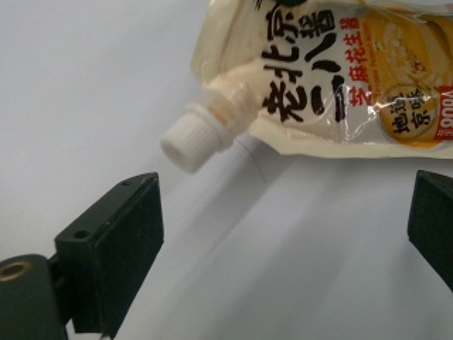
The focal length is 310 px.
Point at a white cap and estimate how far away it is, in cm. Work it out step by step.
Pixel: (197, 138)
Edge pixels: (173, 161), (216, 118)
Span in the image = √((216 - 173)² + (161 - 118)²) = 61 px
Real span ≈ 2.3 cm
Depth = focal length × real span / span in the image = 310 × 2.3 / 61 = 11.7 cm
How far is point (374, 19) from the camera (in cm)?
13.4
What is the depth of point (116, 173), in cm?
16.1
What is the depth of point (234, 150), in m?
0.161
